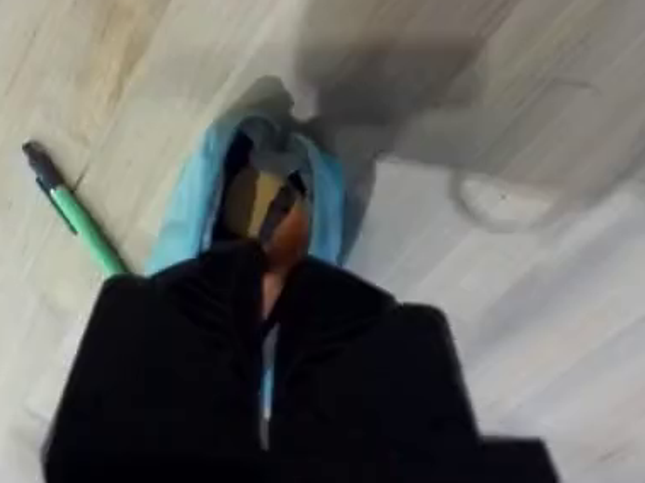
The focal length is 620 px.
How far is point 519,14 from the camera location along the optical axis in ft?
0.892

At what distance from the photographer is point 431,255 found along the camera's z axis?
1.120 feet

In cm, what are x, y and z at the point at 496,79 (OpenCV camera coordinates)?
(7.8, -7.4, 28.8)

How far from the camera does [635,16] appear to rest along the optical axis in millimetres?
264

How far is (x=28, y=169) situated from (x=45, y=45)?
8.4cm

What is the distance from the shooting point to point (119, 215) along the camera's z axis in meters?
0.373

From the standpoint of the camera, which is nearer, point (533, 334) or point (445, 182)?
point (445, 182)

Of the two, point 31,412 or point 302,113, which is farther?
point 31,412

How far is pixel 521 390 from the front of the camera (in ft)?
1.227

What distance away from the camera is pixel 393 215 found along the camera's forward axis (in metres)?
0.333

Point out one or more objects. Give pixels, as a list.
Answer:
- orange pen [285, 228]
- bag [194, 198]

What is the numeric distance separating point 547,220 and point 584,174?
2.9 centimetres

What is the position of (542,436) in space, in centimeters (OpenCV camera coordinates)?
(12.8, 11.5, 38.8)

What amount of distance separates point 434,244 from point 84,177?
0.209 m

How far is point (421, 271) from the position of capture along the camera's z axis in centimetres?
34.8

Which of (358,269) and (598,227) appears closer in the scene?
(598,227)

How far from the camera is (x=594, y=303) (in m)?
0.335

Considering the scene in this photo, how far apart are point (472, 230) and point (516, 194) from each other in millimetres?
29
